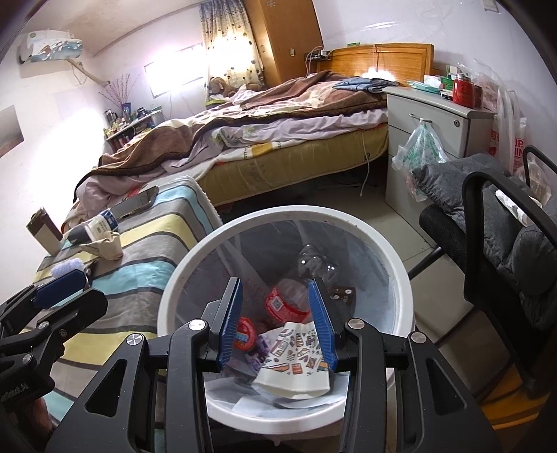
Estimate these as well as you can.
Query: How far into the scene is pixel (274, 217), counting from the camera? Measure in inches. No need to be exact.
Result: 10 in
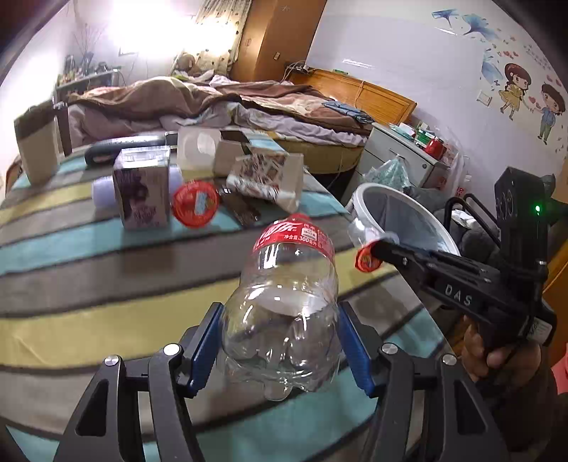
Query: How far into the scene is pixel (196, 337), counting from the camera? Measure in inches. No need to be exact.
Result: 3 in
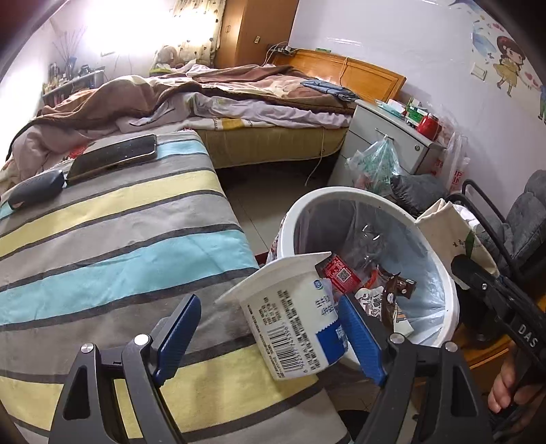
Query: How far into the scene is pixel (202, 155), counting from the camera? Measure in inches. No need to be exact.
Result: 11 in
